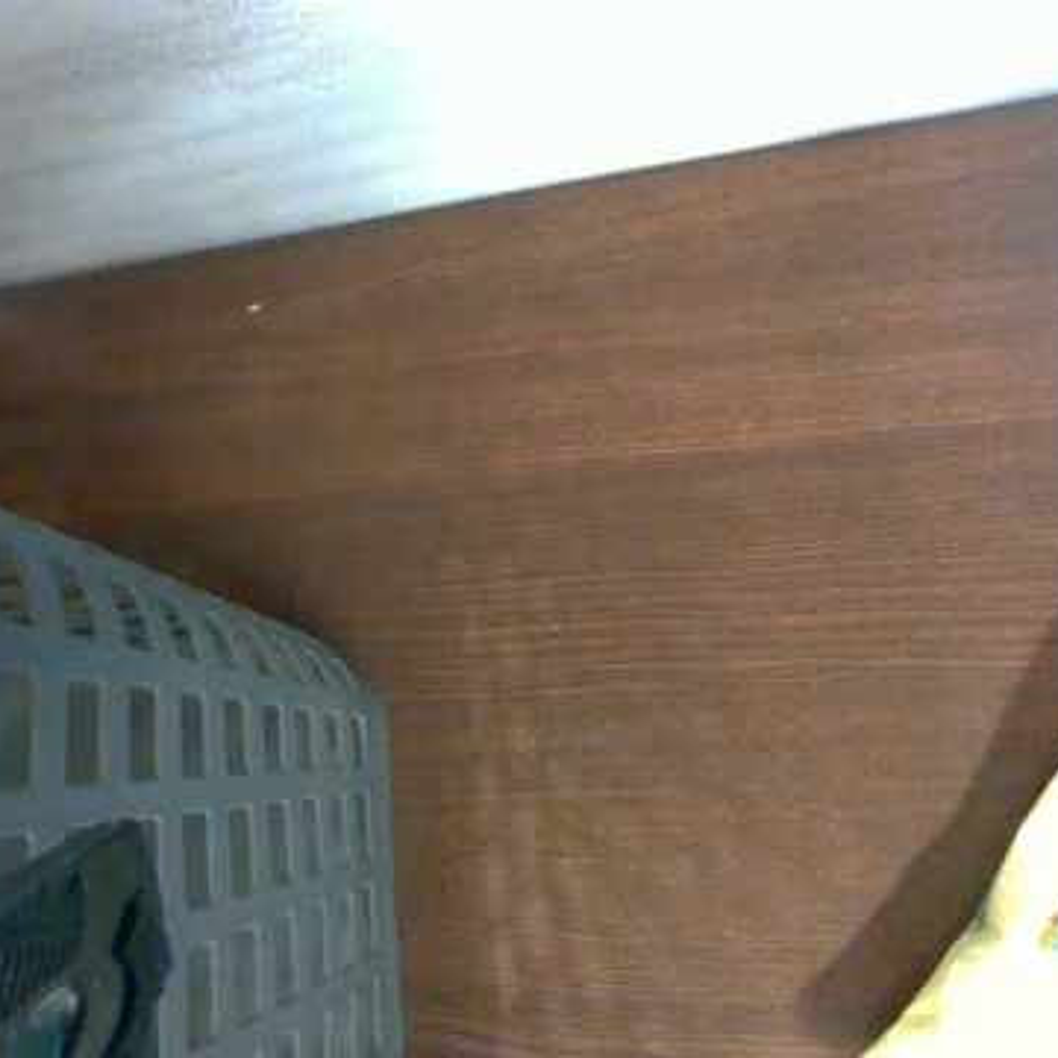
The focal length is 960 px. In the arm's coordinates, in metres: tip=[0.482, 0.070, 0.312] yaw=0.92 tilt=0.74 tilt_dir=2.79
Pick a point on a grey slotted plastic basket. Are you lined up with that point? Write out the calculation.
Grey slotted plastic basket: pixel (148, 706)
Going straight down, the gripper lands at: (827, 795)
Offset right in the image ≈ -0.188 m
Offset up in the image ≈ 0.025 m
Image right, in the arm's axes = (cos(yaw), sin(yaw)) = (cos(0.92), sin(0.92)) = (0.606, 0.796)
Image up, in the arm's axes = (-sin(yaw), cos(yaw)) = (-0.796, 0.606)
Move = offset right × image right + offset up × image up = -0.188 × (0.606, 0.796) + 0.025 × (-0.796, 0.606) = (-0.134, -0.134) m
Goal = tip + move = (0.482, 0.070) + (-0.134, -0.134) = (0.348, -0.064) m
Distance to move = √((-0.134)² + (-0.134)²) = 0.190 m
Lined up (within 0.02 m)? 0.190 ≥ 0.02, so no
